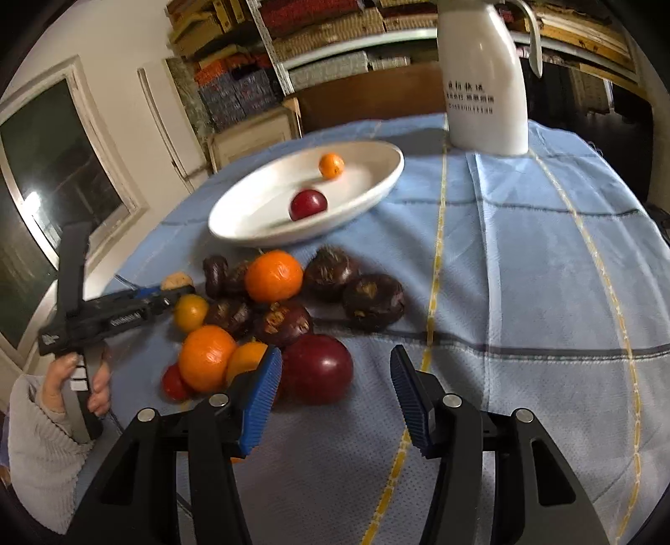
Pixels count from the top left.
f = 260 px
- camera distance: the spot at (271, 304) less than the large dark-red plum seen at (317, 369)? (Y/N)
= N
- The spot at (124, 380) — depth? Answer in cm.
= 19.4
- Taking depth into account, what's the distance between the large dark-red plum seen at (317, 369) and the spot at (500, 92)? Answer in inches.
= 15.4
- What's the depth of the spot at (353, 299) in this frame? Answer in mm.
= 163
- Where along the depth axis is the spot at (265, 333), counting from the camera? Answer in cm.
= 16.2
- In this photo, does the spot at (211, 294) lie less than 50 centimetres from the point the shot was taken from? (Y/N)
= Y
